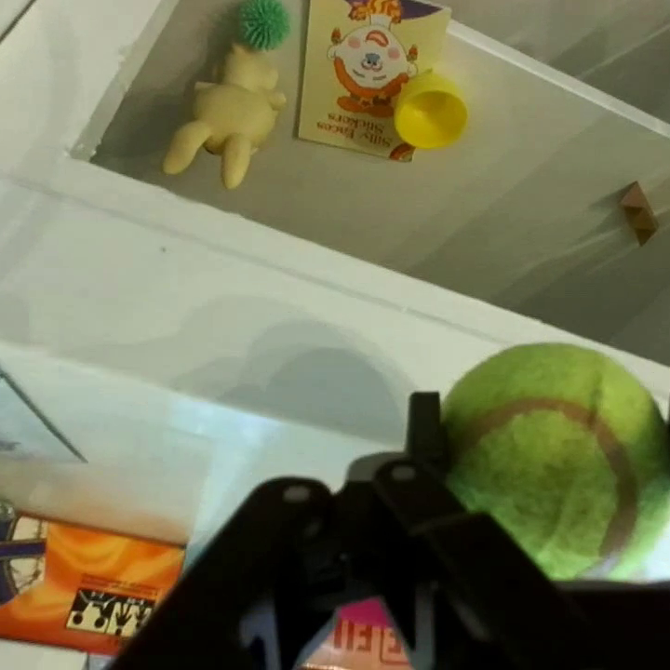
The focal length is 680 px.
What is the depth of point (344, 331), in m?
0.26
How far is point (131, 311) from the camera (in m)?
0.22
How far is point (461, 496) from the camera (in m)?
0.15
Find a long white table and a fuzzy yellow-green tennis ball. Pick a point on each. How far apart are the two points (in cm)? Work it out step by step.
Long white table: pixel (115, 288), depth ≈ 22.7 cm
Fuzzy yellow-green tennis ball: pixel (557, 456), depth ≈ 14.5 cm
Difference in the image plane ≈ 13.8 cm
Depth difference = 22.7 - 14.5 = 8.2 cm
Straight-line distance = sqrt(difference in the image plane^2 + depth difference^2) = sqrt(13.8^2 + 8.2^2) = 16.1 cm
